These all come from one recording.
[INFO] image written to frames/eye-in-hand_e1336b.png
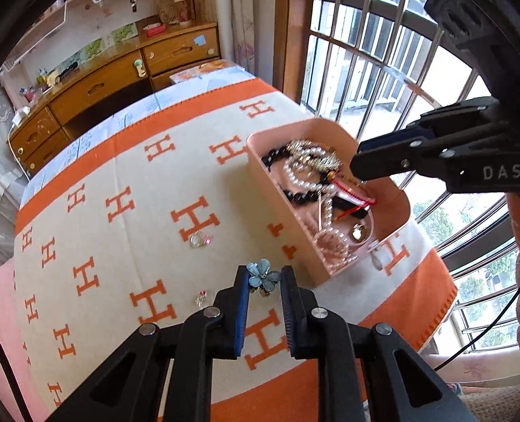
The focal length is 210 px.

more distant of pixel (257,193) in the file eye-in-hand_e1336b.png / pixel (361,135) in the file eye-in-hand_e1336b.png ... pixel (361,135) in the file eye-in-hand_e1336b.png
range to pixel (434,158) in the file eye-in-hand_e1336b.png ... 0.068 metres
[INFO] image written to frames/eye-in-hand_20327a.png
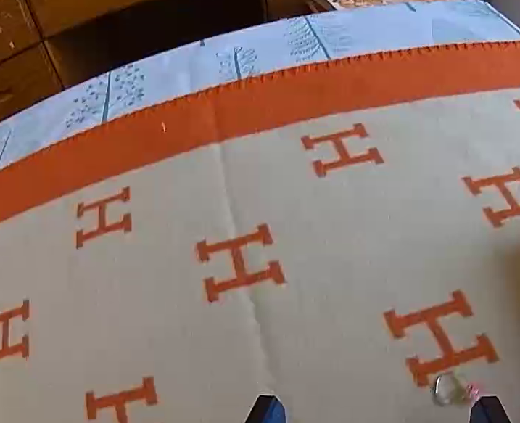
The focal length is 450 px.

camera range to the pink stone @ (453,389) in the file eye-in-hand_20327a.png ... 0.187 metres
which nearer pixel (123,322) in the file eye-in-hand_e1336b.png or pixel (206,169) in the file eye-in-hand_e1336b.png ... pixel (123,322) in the file eye-in-hand_e1336b.png
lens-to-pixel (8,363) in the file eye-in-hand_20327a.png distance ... 0.251 metres
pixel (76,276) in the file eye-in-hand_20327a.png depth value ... 0.280 metres
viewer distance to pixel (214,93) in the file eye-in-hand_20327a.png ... 0.375 metres
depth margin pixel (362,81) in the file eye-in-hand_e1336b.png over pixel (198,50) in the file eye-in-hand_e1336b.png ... 0.377 metres
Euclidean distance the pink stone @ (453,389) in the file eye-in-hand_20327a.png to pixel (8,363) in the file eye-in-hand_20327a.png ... 0.272 metres
